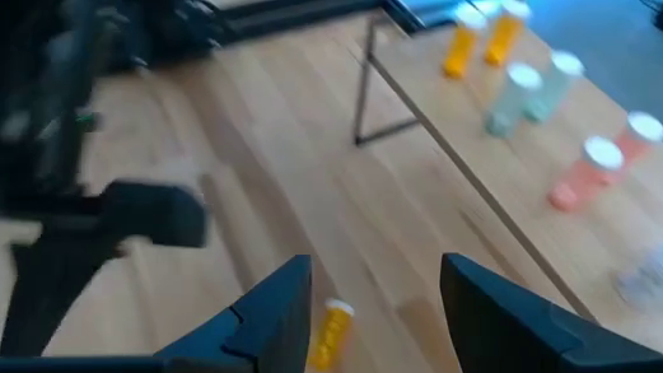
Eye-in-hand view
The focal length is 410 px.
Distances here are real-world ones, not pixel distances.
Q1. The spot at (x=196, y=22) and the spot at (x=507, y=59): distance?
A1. Approximately 0.443 m

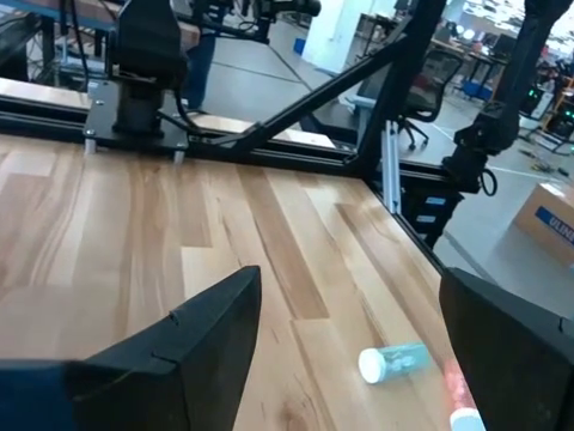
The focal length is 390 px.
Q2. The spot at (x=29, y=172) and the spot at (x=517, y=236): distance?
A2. Approximately 3.327 m

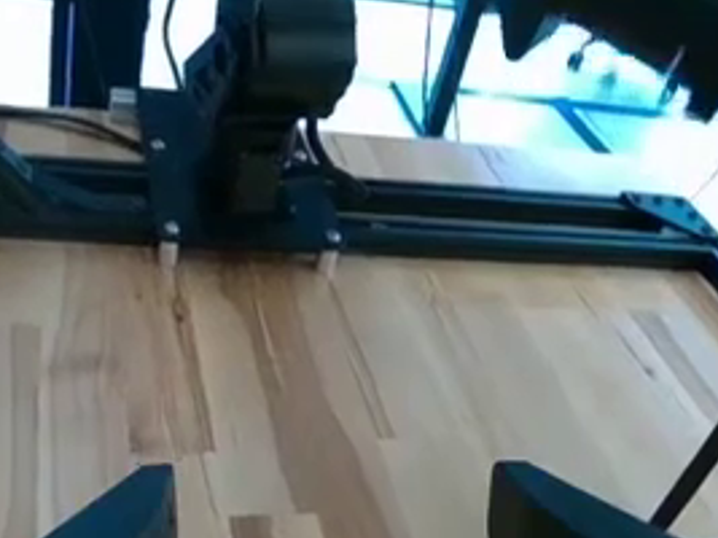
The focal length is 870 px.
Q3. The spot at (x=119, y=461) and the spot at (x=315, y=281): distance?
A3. Approximately 0.207 m

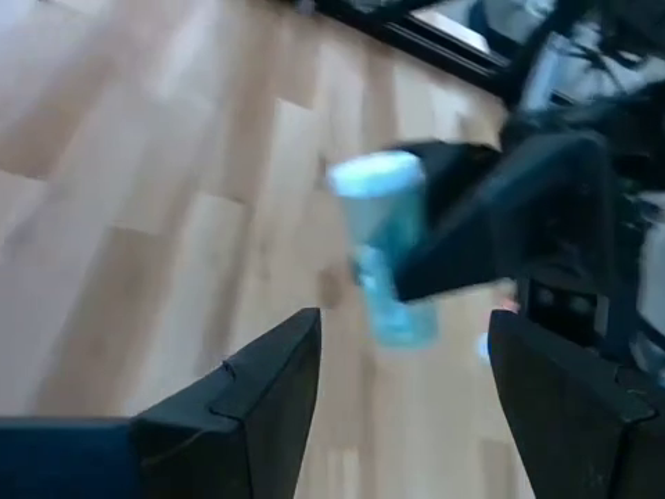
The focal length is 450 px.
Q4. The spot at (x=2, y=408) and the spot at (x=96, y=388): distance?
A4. Approximately 0.039 m

